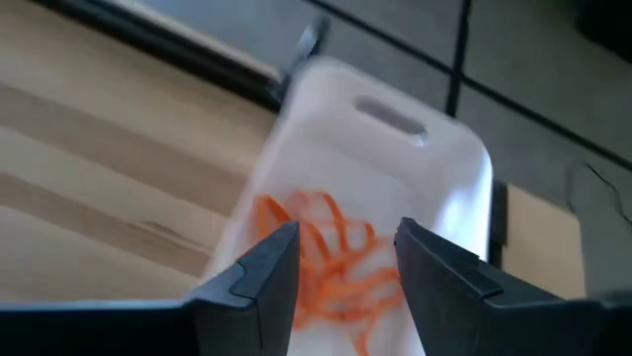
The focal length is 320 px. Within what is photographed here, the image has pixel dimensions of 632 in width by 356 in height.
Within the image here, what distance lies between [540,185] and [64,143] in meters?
1.926

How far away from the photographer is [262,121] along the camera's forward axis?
0.863 feet

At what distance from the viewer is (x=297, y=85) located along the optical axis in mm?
197

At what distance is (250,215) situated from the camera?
0.737 ft

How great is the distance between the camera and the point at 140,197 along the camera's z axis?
21.2 centimetres

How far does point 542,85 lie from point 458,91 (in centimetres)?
72.8

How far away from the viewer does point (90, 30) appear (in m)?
0.247

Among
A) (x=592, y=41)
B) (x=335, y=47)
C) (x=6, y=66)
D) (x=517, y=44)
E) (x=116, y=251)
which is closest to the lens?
(x=116, y=251)

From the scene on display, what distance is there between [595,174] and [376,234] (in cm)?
219.7

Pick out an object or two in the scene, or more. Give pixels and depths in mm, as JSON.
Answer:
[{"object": "orange basket", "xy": [444, 168], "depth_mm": 237}]

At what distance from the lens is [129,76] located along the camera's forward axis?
0.794 feet

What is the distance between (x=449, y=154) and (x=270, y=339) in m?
0.201

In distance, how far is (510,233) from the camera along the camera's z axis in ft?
0.968

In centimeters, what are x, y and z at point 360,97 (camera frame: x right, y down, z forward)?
(2.6, -5.4, 21.3)

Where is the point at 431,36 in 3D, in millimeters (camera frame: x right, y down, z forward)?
(621, -809, 1814)

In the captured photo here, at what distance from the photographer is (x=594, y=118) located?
2.044 meters

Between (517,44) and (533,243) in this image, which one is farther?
(517,44)

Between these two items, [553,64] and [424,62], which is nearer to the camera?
[424,62]
